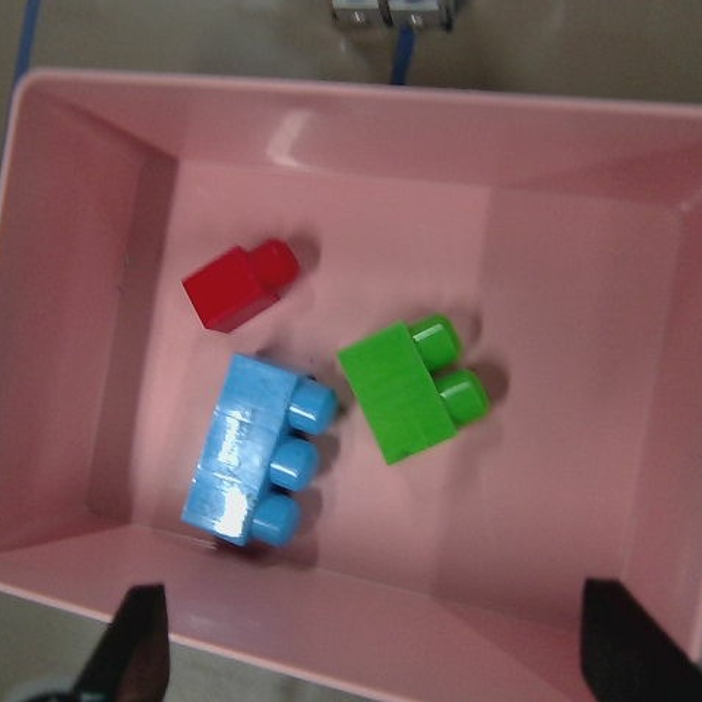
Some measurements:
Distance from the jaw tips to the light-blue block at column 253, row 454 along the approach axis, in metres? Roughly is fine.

0.19 m ahead.

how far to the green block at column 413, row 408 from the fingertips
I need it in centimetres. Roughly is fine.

It measures 18 cm.

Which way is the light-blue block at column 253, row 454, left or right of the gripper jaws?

It's left for the light-blue block at column 253, row 454.

